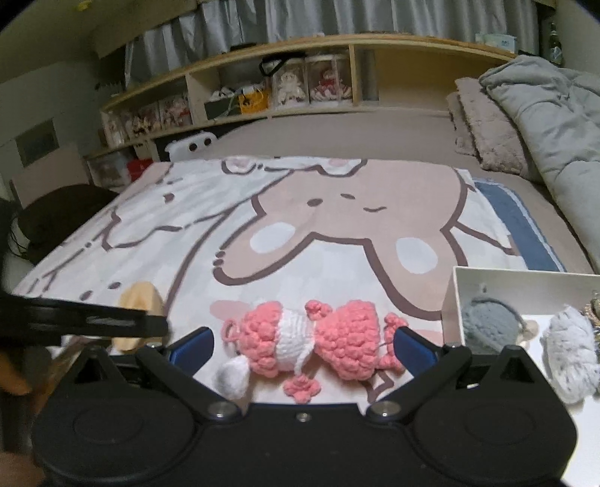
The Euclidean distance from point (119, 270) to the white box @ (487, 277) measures 40.7 cm.
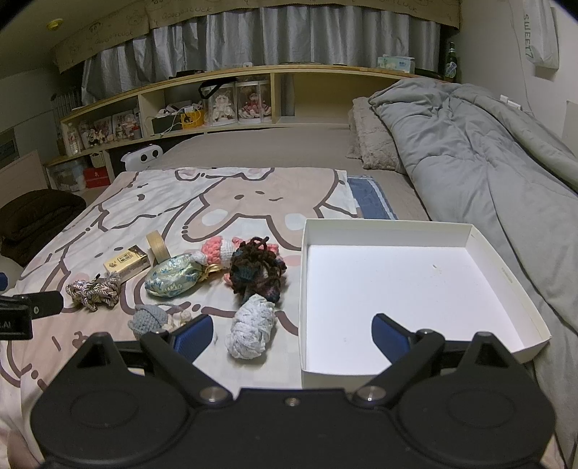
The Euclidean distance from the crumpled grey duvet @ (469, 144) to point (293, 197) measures 51.4 cm.
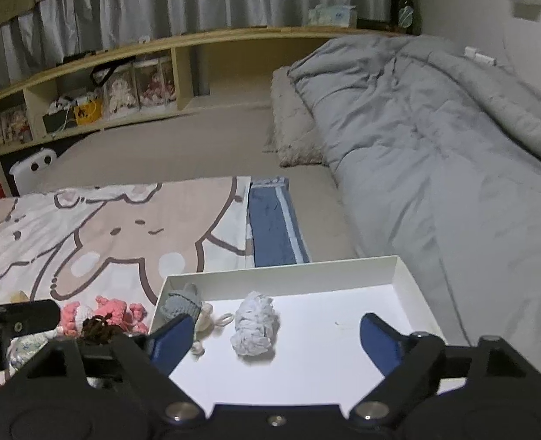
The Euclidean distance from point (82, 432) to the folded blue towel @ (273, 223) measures 53.0 cm.
